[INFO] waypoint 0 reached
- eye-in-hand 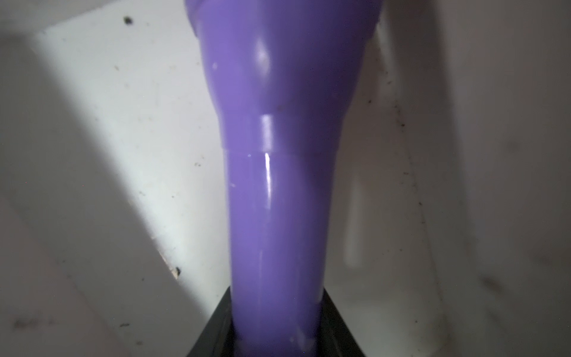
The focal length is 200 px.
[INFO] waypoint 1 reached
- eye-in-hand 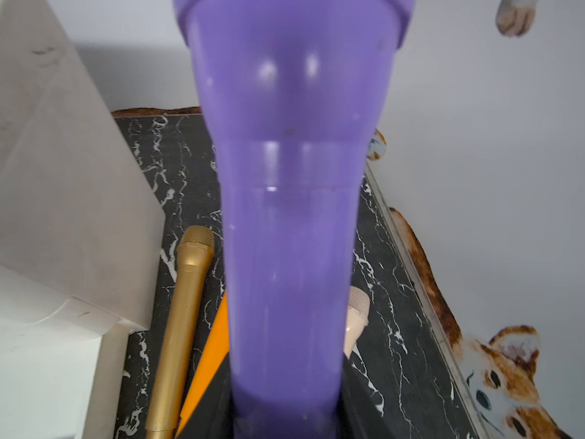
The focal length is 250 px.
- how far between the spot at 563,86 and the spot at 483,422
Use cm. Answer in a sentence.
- I get 39.9 centimetres.
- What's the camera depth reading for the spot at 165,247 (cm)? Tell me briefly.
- 35.9 centimetres.
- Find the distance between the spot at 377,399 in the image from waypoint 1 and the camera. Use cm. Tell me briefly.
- Roughly 29.7 centimetres.
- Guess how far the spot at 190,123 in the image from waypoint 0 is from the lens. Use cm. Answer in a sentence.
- That's 8.3 centimetres.
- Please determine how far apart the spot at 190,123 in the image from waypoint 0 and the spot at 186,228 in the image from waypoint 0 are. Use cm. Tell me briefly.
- 4.3 centimetres or so.
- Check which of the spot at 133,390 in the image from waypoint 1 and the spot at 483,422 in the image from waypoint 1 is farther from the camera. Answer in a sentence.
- The spot at 483,422 in the image from waypoint 1 is further away.
